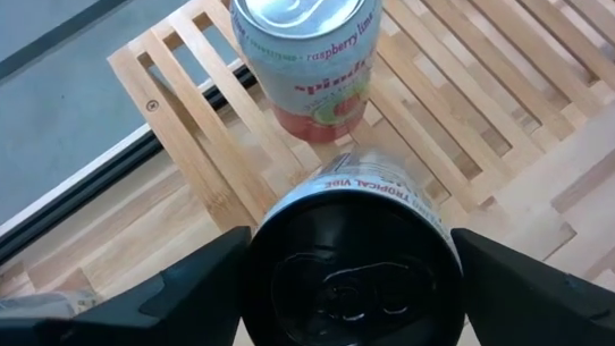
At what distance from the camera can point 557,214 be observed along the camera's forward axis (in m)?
0.388

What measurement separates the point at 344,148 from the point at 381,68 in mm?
65

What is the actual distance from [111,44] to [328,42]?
1.593 meters

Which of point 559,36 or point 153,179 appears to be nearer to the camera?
point 559,36

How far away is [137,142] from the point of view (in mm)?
429

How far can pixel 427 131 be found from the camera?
0.251 m

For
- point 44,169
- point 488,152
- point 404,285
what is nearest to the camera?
point 404,285

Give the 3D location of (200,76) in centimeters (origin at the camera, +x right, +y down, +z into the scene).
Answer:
(-8.0, -7.2, 27.7)

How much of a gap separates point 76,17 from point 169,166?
1.450 m

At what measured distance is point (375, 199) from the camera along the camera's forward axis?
0.088 meters

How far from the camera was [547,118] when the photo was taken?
24.4 centimetres

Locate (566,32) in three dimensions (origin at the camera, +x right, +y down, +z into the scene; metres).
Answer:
(0.184, -0.100, 0.255)

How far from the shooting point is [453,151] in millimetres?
246

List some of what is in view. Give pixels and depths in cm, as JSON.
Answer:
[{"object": "pink raspberry can", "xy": [305, 50], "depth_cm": 14.1}, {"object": "tall slim can", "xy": [347, 278], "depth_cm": 8.9}]

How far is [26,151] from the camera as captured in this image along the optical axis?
1.386 metres

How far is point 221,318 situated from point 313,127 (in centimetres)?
14.7

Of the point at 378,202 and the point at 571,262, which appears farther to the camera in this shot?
the point at 571,262

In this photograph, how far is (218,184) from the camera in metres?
0.254
